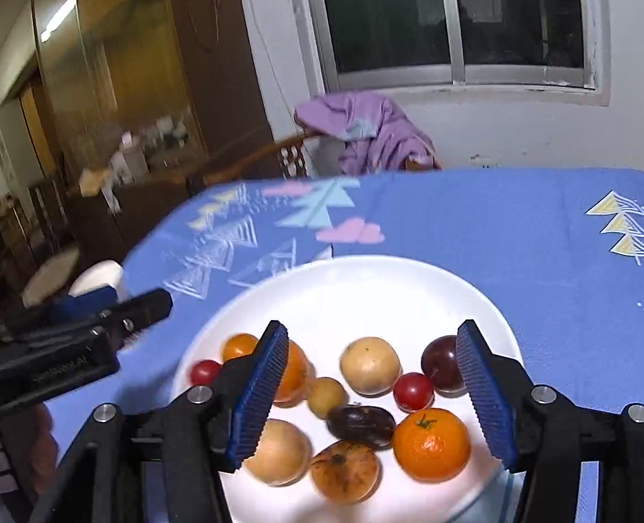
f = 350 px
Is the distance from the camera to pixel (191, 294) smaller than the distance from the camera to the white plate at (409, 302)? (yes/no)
No.
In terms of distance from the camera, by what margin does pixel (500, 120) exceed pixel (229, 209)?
Approx. 49.1 cm.
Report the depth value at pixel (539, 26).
Approx. 86.6 cm.
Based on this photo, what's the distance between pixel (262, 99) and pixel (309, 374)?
Approx. 135.9 cm.
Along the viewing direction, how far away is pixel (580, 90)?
Approx. 88.9 cm.
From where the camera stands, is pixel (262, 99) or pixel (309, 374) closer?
Pixel (309, 374).
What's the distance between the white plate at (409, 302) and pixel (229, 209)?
Approx. 38.1 cm.
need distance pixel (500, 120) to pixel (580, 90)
Approx. 35.9 cm.
